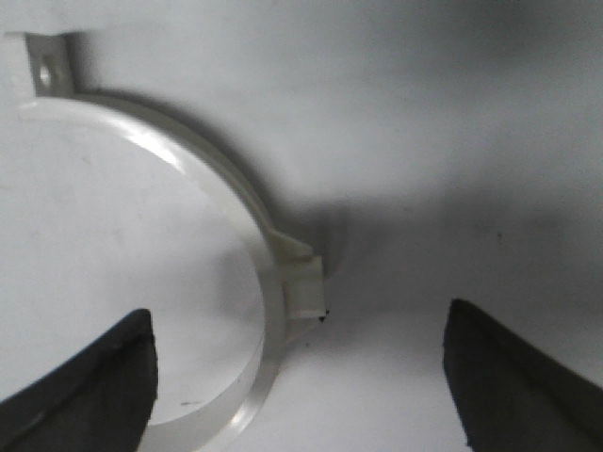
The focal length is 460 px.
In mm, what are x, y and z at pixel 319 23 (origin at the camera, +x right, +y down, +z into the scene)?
(6, -54, 132)

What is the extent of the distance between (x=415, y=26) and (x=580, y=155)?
2.50 inches

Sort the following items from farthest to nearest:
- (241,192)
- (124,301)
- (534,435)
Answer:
(124,301)
(241,192)
(534,435)

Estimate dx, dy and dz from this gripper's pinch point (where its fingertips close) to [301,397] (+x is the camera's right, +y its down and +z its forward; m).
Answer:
(-0.002, 0.033, 0.048)

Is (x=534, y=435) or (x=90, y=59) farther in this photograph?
(x=90, y=59)

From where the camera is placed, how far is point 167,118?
5.37 inches

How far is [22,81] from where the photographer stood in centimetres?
12.0

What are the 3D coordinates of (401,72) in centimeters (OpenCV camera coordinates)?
(3.0, -4.1, 13.5)

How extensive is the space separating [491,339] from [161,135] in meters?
0.093

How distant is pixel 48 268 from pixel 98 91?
0.060 meters

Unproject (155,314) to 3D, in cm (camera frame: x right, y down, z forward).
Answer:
(-4.8, 3.3, 15.6)

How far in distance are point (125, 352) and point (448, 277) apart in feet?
0.332

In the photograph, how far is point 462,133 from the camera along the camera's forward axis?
139 millimetres

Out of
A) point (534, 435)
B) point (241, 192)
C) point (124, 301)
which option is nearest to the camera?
point (534, 435)

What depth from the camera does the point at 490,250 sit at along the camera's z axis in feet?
0.489

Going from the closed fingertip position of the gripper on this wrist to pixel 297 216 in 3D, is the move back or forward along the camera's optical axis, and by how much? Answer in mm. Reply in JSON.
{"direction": "forward", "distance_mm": 30}

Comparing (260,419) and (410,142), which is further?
(260,419)

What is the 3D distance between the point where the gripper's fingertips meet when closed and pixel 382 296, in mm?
45

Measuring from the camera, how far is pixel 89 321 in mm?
157

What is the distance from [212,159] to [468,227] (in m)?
0.082

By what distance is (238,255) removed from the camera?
15.1 centimetres

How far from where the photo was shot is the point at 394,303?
0.155 metres

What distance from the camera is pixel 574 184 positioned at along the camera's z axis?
143 mm

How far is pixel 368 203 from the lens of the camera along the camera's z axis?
14.5cm

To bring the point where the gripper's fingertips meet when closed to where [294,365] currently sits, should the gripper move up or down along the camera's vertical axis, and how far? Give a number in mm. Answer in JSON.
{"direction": "down", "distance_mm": 20}

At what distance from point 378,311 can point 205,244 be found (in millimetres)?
61

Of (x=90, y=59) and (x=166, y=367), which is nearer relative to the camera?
(x=90, y=59)
